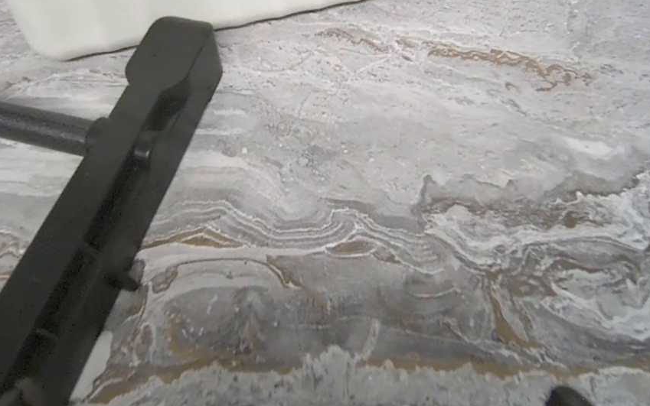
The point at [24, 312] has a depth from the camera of one hundred forty-three millimetres.
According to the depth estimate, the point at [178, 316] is one hundred seventy millimetres from the camera.
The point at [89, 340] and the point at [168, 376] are twenty-seven millimetres apart.
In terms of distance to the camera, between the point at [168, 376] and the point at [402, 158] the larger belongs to the point at [402, 158].
